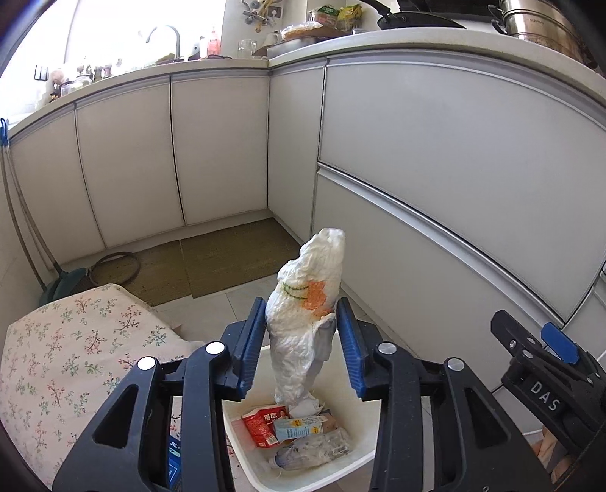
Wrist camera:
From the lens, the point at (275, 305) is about 11 cm away.
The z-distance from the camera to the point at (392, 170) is 46 cm.
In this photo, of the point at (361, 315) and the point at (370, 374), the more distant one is the point at (361, 315).
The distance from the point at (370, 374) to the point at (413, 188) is 44 cm.
